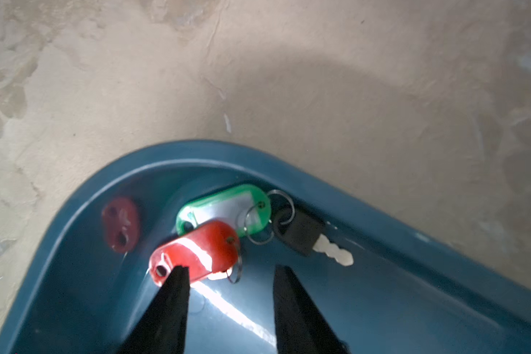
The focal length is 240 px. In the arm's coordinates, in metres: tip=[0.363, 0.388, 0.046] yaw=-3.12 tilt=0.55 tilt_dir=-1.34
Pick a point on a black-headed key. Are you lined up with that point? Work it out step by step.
Black-headed key: at (302, 230)
Going straight down, the gripper lands at: (237, 260)
Gap right in the picture ≈ 0.029 m
Gap up in the picture ≈ 0.014 m
Picture right, in the arm's axes = (cos(yaw), sin(yaw)) = (cos(-3.12), sin(-3.12)) = (-1.000, -0.022)
Picture up, in the arm's axes = (-sin(yaw), cos(yaw)) = (0.022, -1.000)
Move = gap right × picture right + gap up × picture up = 0.029 × (-1.000, -0.022) + 0.014 × (0.022, -1.000) = (-0.029, -0.015) m
Target = tip + move = (0.363, 0.388) + (-0.029, -0.015) = (0.334, 0.373) m
Length of the move = √((-0.029)² + (-0.015)²) = 0.033 m
Lined up (within 0.02 m)? 0.033 ≥ 0.02, so no
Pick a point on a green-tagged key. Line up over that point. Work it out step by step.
Green-tagged key: at (222, 208)
Going straight down, the gripper lands at: (237, 260)
Gap right in the picture ≈ -0.008 m
Gap up in the picture ≈ 0.023 m
Picture right, in the arm's axes = (cos(yaw), sin(yaw)) = (cos(-3.12), sin(-3.12)) = (-1.000, -0.022)
Picture up, in the arm's axes = (-sin(yaw), cos(yaw)) = (0.022, -1.000)
Move = gap right × picture right + gap up × picture up = -0.008 × (-1.000, -0.022) + 0.023 × (0.022, -1.000) = (0.009, -0.023) m
Target = tip + move = (0.363, 0.388) + (0.009, -0.023) = (0.372, 0.365) m
Length of the move = √(0.009² + (-0.023)²) = 0.025 m
Lined up before the move (within 0.02 m)? 0.025 ≥ 0.02, so no
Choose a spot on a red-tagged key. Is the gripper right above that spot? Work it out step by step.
Red-tagged key: at (196, 255)
Going straight down, the gripper lands at: (237, 260)
Gap right in the picture ≈ -0.020 m
Gap up in the picture ≈ 0.002 m
Picture right, in the arm's axes = (cos(yaw), sin(yaw)) = (cos(-3.12), sin(-3.12)) = (-1.000, -0.022)
Picture up, in the arm's axes = (-sin(yaw), cos(yaw)) = (0.022, -1.000)
Move = gap right × picture right + gap up × picture up = -0.020 × (-1.000, -0.022) + 0.002 × (0.022, -1.000) = (0.020, -0.002) m
Target = tip + move = (0.363, 0.388) + (0.020, -0.002) = (0.383, 0.386) m
Length of the move = √(0.020² + (-0.002)²) = 0.02010 m
Lined up (within 0.02 m)? 0.02010 ≥ 0.02, so no
